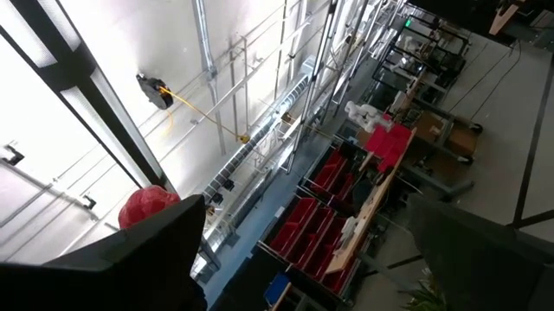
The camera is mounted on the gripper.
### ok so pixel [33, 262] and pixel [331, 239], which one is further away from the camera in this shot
pixel [331, 239]

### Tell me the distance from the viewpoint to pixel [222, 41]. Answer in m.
3.19

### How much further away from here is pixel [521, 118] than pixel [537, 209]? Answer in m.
0.87

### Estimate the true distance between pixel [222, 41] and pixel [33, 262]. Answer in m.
2.85

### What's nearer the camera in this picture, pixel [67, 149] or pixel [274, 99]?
pixel [67, 149]

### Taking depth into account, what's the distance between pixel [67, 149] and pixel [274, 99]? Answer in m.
3.61

